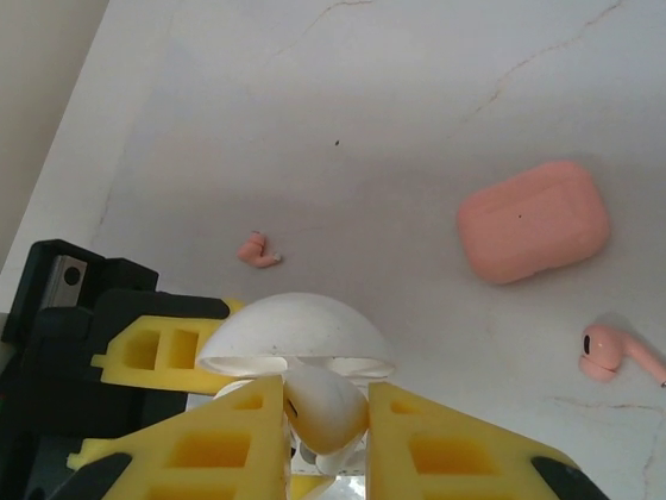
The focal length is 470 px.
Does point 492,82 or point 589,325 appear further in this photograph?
point 492,82

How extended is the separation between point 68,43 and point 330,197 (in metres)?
0.55

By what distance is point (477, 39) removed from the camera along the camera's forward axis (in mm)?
256

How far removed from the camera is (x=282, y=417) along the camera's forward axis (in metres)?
0.07

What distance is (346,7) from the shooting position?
32.3 centimetres

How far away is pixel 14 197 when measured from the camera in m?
0.62

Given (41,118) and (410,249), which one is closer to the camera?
(410,249)

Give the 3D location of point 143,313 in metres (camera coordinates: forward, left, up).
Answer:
(0.131, 0.053, -0.018)

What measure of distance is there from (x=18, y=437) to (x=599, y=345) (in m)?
0.19

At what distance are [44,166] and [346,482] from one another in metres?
0.55

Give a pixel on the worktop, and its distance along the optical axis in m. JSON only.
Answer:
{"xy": [421, 60], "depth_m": 0.275}

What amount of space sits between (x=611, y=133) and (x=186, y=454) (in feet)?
0.71

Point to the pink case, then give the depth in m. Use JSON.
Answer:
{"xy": [532, 222], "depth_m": 0.197}

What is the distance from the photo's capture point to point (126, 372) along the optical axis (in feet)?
0.41

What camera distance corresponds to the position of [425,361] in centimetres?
23.2

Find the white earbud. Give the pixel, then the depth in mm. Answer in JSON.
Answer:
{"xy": [326, 411], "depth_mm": 81}

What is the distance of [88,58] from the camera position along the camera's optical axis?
57.3cm

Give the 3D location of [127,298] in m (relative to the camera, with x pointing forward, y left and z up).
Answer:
(0.132, 0.059, -0.014)

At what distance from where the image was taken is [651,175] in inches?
7.64

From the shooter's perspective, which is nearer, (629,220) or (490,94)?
(629,220)
